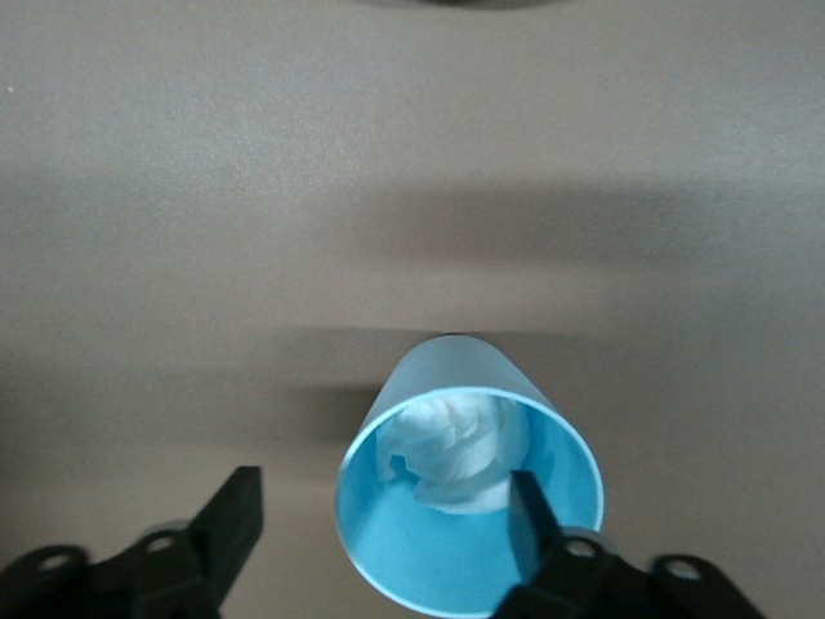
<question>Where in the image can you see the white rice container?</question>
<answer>Not found.</answer>
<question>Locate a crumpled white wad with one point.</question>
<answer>(451, 451)</answer>
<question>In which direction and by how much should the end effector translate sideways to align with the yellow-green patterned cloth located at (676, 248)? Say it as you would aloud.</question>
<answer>No yellow-green patterned cloth in view.</answer>
